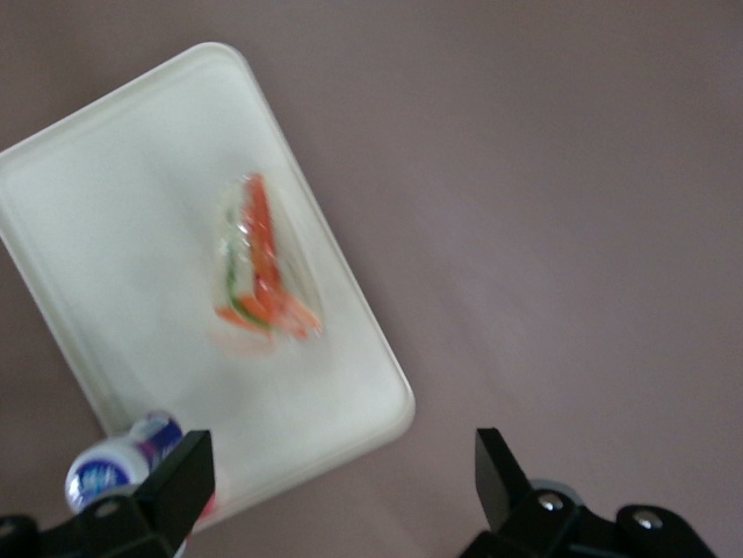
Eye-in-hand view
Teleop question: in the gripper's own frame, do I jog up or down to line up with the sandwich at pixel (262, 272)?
up

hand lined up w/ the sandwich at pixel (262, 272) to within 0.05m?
no

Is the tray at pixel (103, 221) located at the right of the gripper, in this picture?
no

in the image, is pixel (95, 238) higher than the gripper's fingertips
yes

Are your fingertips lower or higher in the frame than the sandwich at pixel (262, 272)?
lower

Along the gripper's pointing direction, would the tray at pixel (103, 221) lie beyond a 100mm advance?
yes

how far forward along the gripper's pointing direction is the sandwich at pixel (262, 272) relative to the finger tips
23.0cm

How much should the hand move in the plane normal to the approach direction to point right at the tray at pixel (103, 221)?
23.7cm to the left, 7.4cm up

